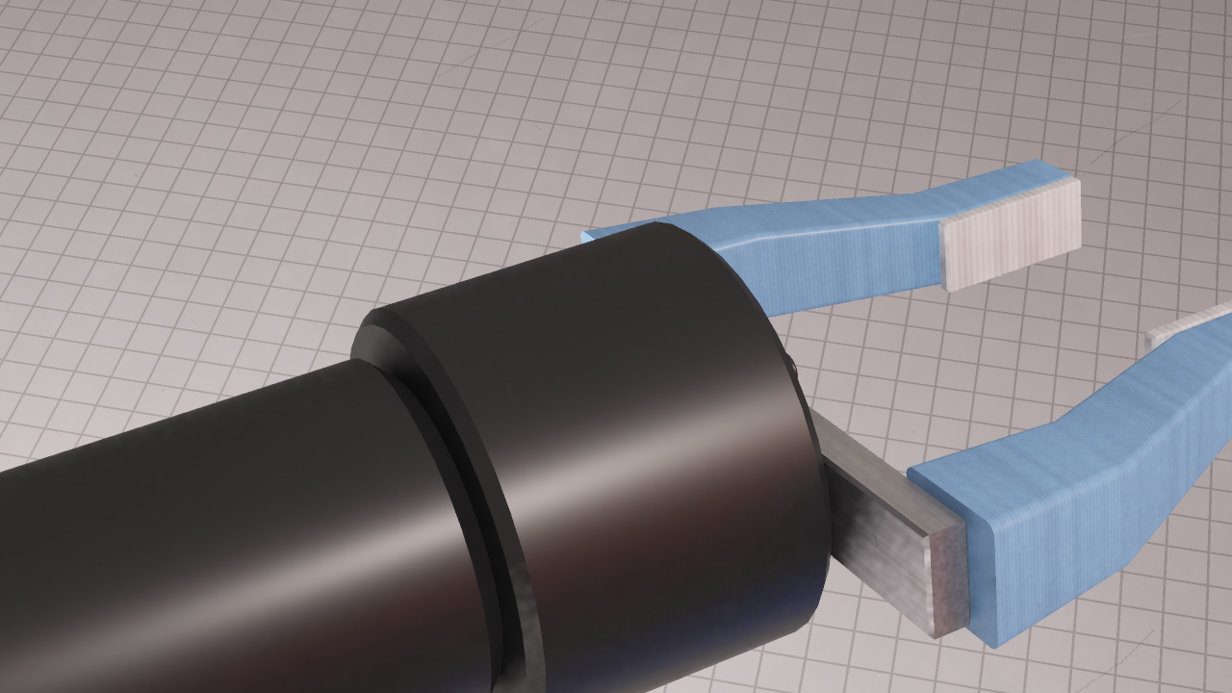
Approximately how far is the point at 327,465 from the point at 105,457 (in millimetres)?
26

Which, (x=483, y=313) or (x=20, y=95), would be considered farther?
(x=20, y=95)

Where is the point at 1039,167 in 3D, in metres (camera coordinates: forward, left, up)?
(0.332, -0.067, 0.028)

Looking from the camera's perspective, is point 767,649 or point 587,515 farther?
point 767,649

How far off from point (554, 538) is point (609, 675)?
0.073ft

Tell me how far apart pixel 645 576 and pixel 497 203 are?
629 millimetres

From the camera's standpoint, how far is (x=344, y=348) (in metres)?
0.814

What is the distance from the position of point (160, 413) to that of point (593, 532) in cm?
57.4

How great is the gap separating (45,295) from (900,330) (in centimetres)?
33.9

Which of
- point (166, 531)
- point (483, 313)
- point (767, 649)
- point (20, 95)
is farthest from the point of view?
point (20, 95)

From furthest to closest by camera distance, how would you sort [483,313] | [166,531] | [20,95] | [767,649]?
[20,95] → [767,649] → [483,313] → [166,531]

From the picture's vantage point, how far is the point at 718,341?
0.833ft

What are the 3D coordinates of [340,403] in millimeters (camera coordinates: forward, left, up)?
(249, 33, -7)

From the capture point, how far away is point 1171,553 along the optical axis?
0.742m

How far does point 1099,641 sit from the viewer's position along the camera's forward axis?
717mm

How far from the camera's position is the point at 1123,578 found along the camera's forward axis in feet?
2.410

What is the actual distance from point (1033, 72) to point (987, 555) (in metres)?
0.711

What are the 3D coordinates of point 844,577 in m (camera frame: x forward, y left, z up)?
(0.737, -0.080, -0.081)

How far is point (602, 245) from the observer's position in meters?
0.269

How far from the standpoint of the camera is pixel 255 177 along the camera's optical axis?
881 mm

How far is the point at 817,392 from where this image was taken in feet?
2.610

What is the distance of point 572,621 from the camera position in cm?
24.5
